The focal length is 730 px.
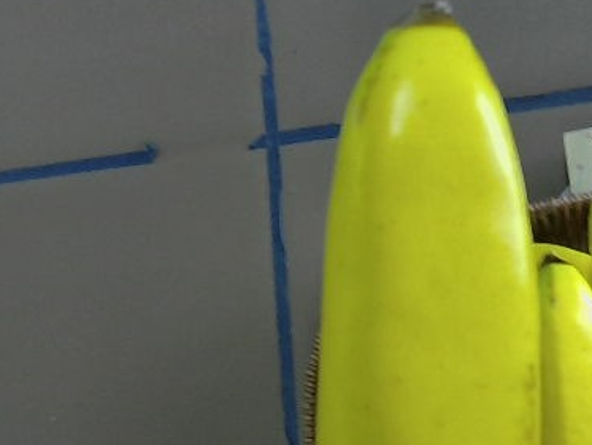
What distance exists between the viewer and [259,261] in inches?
18.47

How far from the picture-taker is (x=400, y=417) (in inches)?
4.68

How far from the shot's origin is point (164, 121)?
498 millimetres

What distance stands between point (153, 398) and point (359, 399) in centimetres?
38.2

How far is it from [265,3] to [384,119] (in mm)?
389

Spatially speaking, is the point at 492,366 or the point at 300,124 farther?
the point at 300,124

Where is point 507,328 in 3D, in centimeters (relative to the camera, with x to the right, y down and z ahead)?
(3.5, 1.8, 11.9)

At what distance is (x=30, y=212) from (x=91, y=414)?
0.471ft

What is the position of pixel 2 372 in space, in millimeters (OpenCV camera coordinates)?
(-198, 102, 513)

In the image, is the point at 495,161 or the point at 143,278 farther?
the point at 143,278

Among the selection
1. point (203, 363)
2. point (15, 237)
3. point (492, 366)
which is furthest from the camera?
point (15, 237)

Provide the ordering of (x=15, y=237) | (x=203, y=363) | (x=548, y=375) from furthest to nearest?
(x=15, y=237) → (x=203, y=363) → (x=548, y=375)

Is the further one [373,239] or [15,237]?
[15,237]

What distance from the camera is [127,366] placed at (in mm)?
488

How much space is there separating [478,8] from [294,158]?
0.491ft

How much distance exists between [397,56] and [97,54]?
0.425 m

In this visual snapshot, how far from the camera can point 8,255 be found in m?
0.520

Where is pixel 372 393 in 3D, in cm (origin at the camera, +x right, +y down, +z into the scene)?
(1.3, 2.8, 12.1)

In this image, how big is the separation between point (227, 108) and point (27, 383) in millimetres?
228

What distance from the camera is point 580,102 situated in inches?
17.13

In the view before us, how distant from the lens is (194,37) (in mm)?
498

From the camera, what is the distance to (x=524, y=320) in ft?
0.398

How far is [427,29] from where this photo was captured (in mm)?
135
